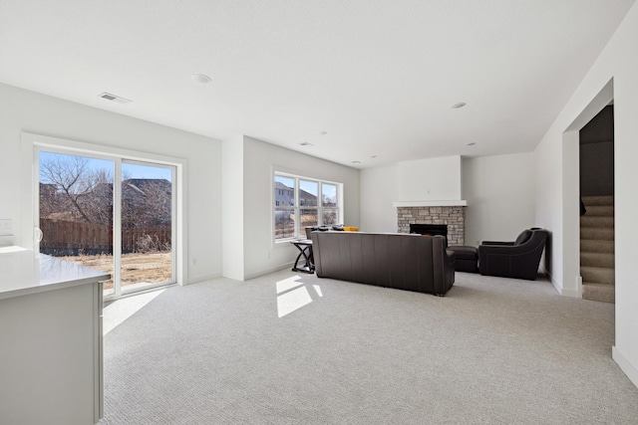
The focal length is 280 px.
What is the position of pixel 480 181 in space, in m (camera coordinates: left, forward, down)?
(-3.96, 6.80, -0.75)

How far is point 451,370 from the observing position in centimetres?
200

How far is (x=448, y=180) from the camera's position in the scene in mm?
6695

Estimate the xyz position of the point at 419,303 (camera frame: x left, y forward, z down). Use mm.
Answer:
(-1248, 3471, 1130)

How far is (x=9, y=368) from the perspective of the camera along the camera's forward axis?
1.18 metres

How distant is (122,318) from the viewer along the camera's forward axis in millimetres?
3016

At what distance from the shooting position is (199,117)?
383 cm

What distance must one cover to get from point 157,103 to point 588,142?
7.18 meters

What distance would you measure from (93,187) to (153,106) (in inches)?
51.9

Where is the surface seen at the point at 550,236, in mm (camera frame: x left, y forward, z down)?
(-3710, 4461, 383)

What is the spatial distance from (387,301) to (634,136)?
2.66 m

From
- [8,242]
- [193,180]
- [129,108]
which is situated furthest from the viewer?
[193,180]

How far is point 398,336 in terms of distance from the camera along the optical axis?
100 inches

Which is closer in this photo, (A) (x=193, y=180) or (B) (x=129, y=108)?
(B) (x=129, y=108)

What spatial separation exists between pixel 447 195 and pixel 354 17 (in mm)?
5691

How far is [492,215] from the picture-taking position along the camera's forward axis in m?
6.69

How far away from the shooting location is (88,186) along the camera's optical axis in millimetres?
3521

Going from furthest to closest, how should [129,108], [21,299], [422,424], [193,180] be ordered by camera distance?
[193,180] → [129,108] → [422,424] → [21,299]

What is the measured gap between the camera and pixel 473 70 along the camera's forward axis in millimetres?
2613

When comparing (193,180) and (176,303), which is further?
(193,180)

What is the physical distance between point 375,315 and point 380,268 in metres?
1.12

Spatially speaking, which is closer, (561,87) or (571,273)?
(561,87)

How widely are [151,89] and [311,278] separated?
11.4ft
